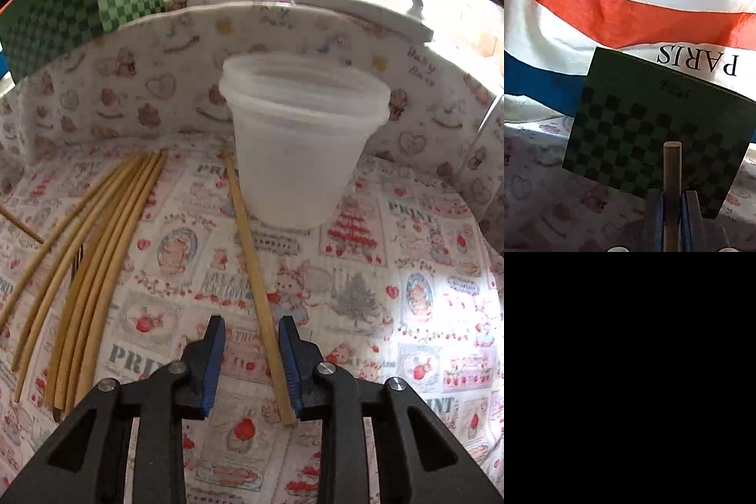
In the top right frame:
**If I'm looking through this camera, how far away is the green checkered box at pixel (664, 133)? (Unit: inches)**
11.0 inches

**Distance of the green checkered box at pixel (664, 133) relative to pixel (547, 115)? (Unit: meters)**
0.182 meters

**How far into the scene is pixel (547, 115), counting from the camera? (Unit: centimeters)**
38.5 centimeters

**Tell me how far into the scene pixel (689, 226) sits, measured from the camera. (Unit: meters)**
0.093 meters

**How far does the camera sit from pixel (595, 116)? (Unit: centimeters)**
28.7 centimeters

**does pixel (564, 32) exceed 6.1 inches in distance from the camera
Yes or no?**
Yes

